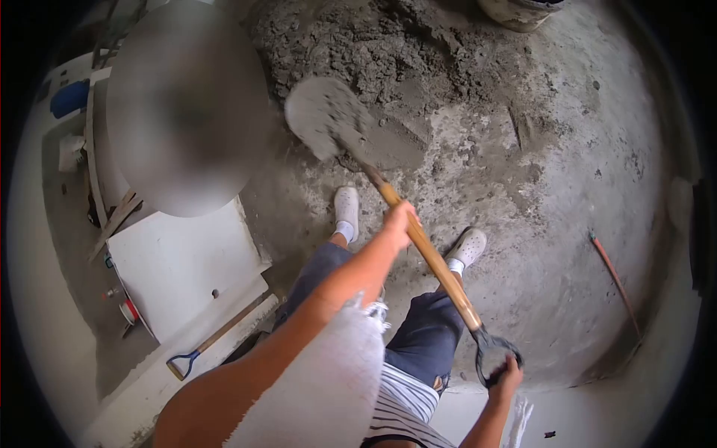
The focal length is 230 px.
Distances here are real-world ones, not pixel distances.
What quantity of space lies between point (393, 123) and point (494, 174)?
430 mm

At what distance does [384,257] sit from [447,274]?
161mm

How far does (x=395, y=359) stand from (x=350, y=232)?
619 mm

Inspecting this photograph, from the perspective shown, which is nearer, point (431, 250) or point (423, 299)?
point (431, 250)

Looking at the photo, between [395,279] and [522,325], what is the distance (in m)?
0.766

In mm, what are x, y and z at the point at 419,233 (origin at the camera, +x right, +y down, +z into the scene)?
(136, -10, 504)

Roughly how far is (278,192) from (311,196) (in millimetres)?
242

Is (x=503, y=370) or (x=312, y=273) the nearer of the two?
(x=503, y=370)

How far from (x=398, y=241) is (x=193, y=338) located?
1260 millimetres

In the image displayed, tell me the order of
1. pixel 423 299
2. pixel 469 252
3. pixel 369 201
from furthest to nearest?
pixel 369 201 → pixel 469 252 → pixel 423 299

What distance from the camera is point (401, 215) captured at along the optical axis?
0.495 m

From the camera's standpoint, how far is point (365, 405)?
0.391 ft

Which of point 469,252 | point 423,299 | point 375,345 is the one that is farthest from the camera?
point 469,252

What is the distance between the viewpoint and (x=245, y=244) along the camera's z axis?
142.4 centimetres

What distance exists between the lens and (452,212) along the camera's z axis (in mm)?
862

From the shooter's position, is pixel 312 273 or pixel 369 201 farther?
pixel 369 201

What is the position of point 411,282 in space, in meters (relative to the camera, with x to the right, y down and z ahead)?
(0.258, 0.215, 1.093)

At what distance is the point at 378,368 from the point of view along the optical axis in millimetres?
148

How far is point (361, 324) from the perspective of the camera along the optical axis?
0.576ft

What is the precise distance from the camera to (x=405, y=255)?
3.459 ft

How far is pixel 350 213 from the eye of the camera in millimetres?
974

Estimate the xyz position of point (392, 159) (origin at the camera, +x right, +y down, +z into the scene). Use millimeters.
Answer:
(132, -310, 864)

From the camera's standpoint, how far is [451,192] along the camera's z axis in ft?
2.729
